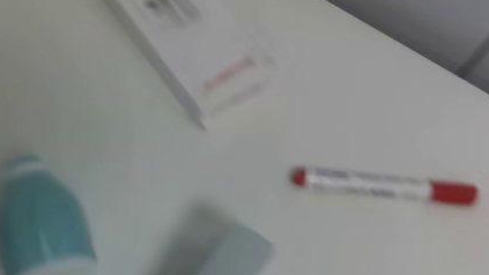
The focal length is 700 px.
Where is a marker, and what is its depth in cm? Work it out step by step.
Location: (324, 179)
Endpoints: (291, 176), (476, 195)
Span in pixels = √((476 − 291)² + (195 − 176)²) = 186 px
Physical span ≈ 14.5 cm
Distance = focal length × physical span / span in pixels = 700 × 14.5 / 186 = 54.6 cm
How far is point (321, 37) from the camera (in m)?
0.612
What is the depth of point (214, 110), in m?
0.573
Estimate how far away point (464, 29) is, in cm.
61.9
